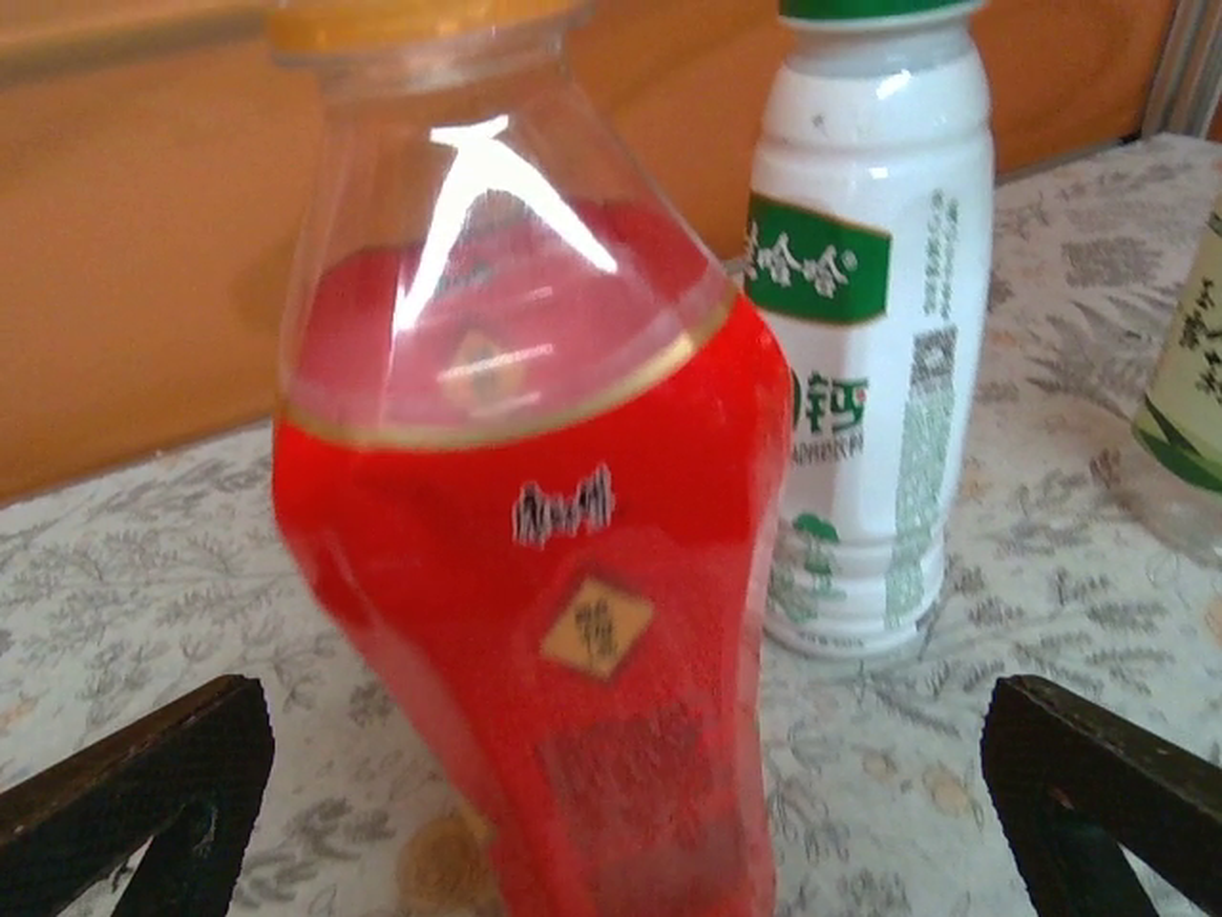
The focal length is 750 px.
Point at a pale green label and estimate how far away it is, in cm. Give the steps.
Pixel: (816, 266)
Edges: (747, 249), (886, 282)
Size in the image = √((886 − 747)² + (282 − 249)²) = 143 px
Actual size ≈ 3.3 cm
Depth = focal length × actual size ÷ size in the image = 750 × 3.3 ÷ 143 = 17.3 cm
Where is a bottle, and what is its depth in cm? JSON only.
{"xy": [531, 419], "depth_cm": 7.0}
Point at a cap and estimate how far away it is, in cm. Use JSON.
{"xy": [302, 27], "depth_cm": 6.2}
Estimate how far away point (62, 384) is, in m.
0.393
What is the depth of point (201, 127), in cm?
36.0
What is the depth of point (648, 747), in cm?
10.4
